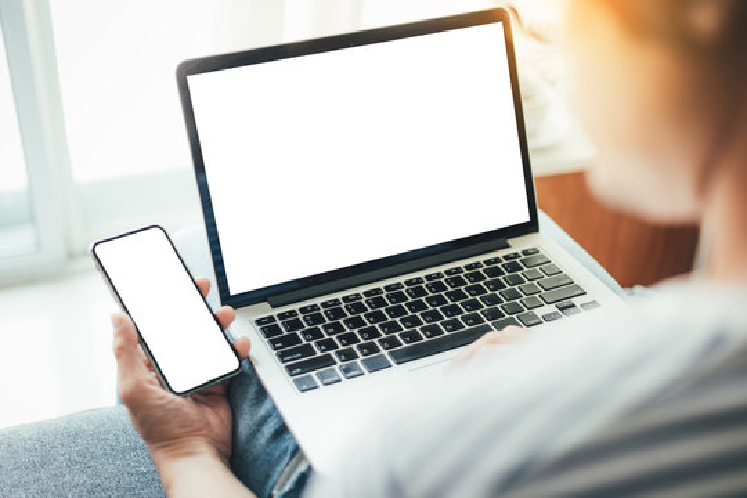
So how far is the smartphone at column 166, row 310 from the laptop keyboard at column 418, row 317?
21.0 centimetres
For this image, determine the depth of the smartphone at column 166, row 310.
99.2 centimetres
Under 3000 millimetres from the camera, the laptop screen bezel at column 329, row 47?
yes
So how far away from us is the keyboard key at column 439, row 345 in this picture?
98.6 centimetres
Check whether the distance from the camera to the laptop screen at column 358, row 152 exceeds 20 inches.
yes
